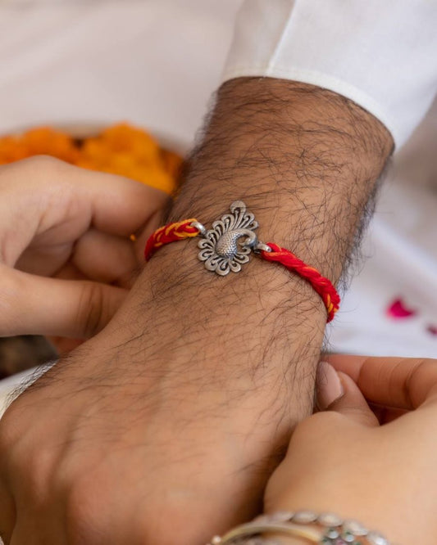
depth to the red braided thread at pixel (x=269, y=256): 0.30 metres
dist point (x=80, y=256) to the red braided thread at pixel (x=269, y=256): 0.10 metres
lens-to-point (x=80, y=256) distance: 0.38 metres
